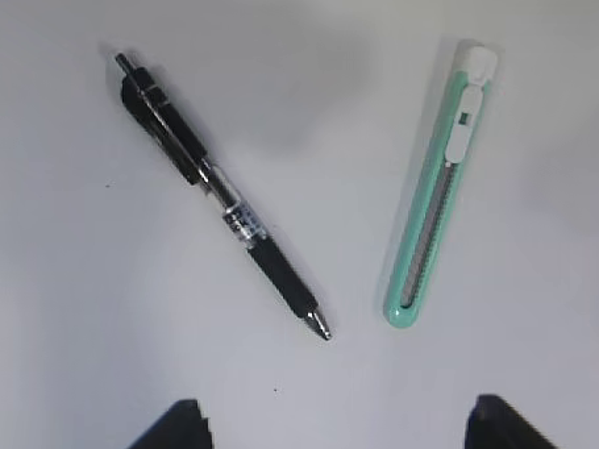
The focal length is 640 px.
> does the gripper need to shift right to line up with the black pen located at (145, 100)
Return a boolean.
false
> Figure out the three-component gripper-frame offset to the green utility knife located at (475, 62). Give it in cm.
To get to the green utility knife located at (475, 62): 6.5 centimetres to the right, 4.3 centimetres up and 19.2 centimetres forward.
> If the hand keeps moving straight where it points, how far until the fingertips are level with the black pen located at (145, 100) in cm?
Looks like 17.0 centimetres.
